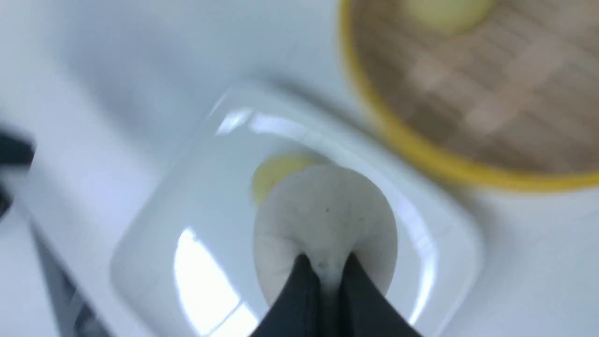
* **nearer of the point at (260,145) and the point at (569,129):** The point at (569,129).
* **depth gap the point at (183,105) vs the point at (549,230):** 10 cm.
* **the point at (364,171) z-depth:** 31 cm.
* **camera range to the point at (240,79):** 36 cm.
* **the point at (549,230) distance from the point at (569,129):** 7 cm.
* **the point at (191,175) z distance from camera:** 37 cm.
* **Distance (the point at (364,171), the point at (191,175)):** 15 cm.
